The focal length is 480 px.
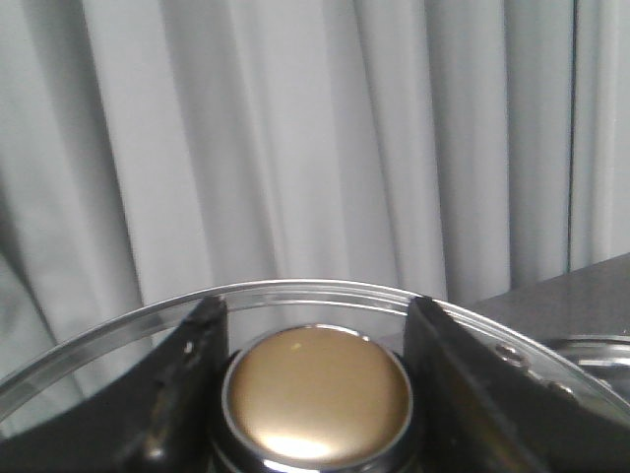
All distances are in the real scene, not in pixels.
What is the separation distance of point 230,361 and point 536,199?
2.358ft

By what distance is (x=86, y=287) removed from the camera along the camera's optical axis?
53.2cm

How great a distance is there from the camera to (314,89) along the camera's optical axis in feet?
1.773

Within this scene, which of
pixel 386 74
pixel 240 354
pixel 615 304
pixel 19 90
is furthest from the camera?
pixel 615 304

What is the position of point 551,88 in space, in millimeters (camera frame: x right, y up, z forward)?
(320, 174, 664)

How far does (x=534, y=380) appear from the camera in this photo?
0.074 metres

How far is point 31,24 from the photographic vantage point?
0.439 metres

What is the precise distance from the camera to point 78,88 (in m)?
0.480

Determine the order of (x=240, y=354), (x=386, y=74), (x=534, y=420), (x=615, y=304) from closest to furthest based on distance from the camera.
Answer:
(x=534, y=420)
(x=240, y=354)
(x=386, y=74)
(x=615, y=304)

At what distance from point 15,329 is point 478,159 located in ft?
1.935

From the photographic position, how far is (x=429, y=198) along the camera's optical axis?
634 mm

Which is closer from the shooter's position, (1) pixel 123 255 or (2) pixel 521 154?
(1) pixel 123 255

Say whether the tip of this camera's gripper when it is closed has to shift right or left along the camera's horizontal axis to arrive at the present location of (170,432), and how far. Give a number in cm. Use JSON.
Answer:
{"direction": "left", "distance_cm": 1.9}

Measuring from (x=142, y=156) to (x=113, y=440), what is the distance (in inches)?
18.70

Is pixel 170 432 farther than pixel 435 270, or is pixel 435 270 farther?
pixel 435 270

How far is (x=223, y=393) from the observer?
0.252ft

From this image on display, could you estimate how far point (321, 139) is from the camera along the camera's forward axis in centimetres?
55.5

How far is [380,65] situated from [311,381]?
54.3 centimetres

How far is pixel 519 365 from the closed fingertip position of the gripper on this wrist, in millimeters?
139

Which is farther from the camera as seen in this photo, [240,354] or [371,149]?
[371,149]

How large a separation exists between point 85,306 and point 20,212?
12.1 centimetres

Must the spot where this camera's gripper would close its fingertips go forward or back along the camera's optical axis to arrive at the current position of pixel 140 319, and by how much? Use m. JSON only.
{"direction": "forward", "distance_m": 0.120}

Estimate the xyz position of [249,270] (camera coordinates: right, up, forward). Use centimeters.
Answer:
(-8.1, -6.5, 59.1)

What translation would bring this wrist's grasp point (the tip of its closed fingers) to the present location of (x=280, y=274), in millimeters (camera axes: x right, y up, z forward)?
(-45, -40, 500)

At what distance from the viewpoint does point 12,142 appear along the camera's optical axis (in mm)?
476

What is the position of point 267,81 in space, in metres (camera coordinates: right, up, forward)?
(-0.053, 0.149, 0.535)

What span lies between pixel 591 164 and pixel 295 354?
2.494ft
